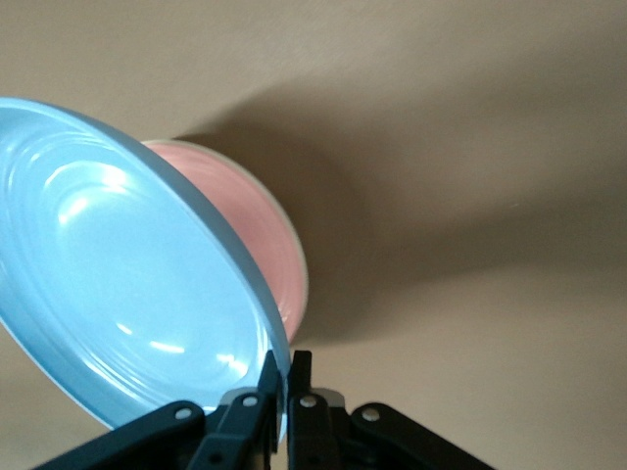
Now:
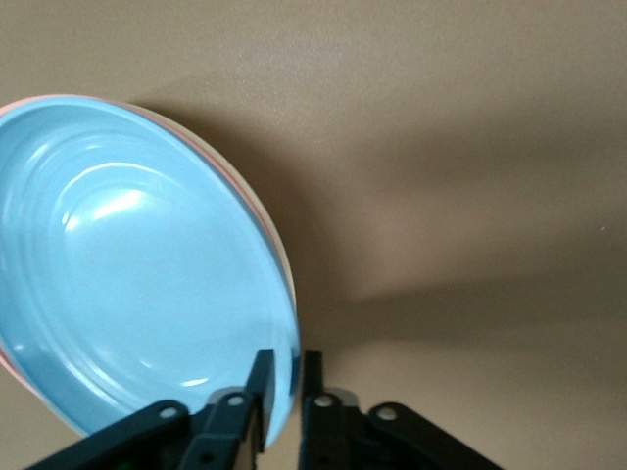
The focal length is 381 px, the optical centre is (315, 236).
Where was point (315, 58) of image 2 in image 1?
[304, 99]
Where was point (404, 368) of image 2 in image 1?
[386, 310]
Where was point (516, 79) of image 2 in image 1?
[441, 106]
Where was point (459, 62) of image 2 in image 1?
[402, 96]
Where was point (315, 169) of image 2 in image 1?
[312, 174]
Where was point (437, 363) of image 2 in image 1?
[409, 305]
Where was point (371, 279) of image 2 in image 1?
[358, 248]
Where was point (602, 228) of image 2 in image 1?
[512, 204]
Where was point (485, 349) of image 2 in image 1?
[441, 293]
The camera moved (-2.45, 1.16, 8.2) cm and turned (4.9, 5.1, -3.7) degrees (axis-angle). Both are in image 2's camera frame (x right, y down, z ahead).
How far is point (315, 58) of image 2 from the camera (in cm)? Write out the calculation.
In image 1: (304, 99)
Lens distortion: small
With the camera's turn undone = (304, 99) rotated by (-4.9, -5.1, 3.7) degrees = (278, 133)
Disparity in y = 133 - 58 = 75 px
Pixels from centre = 133 - 236 = -103 px
Depth = (focal length * move down - pixels from centre * move ahead) / disparity = (381 * 1.16 - (-103) * 8.2) / 75 = (441.96 - (-844.6)) / 75 = 1286.56 / 75 = 17.2 cm
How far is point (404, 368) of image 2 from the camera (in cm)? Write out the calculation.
In image 1: (386, 310)
Lens distortion: small
With the camera's turn undone = (386, 310) rotated by (-4.9, -5.1, 3.7) degrees = (347, 347)
Disparity in x = 347 - 404 = -57 px
Pixels from centre = 347 - 315 = 32 px
Depth = (focal length * move right - pixels from centre * move ahead) / disparity = (381 * (-2.45) - 32 * 8.2) / (-57) = (-933.45 - 262.4) / (-57) = -1195.85 / (-57) = 21.0 cm
